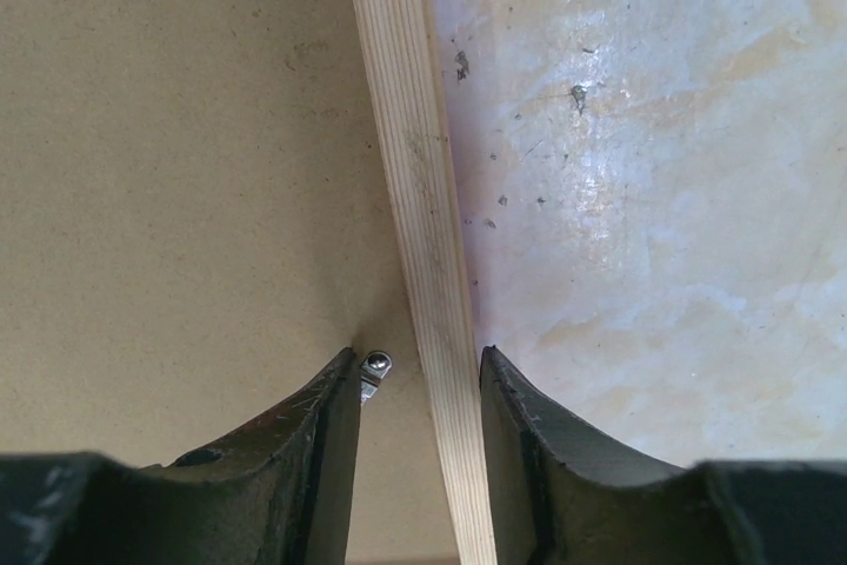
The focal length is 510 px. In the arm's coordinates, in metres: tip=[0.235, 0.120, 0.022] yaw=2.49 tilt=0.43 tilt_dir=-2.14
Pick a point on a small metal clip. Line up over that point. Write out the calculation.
Small metal clip: pixel (378, 361)
Where the gripper would land: (423, 344)
Offset right in the picture ≈ -0.014 m
Offset up in the picture ≈ -0.007 m
Picture right, in the arm's axes = (cos(yaw), sin(yaw)) = (cos(2.49), sin(2.49)) = (-0.795, 0.606)
Picture up, in the arm's axes = (-sin(yaw), cos(yaw)) = (-0.606, -0.795)
Move = offset right * picture right + offset up * picture up = -0.014 * (-0.795, 0.606) + (-0.007) * (-0.606, -0.795) = (0.015, -0.003) m
New position = tip + move = (0.235, 0.120) + (0.015, -0.003) = (0.250, 0.117) m
Length of the move = sqrt(0.015^2 + (-0.003)^2) = 0.015 m
Lined up to begin with (within 0.02 m)? 0.015 < 0.02, so yes
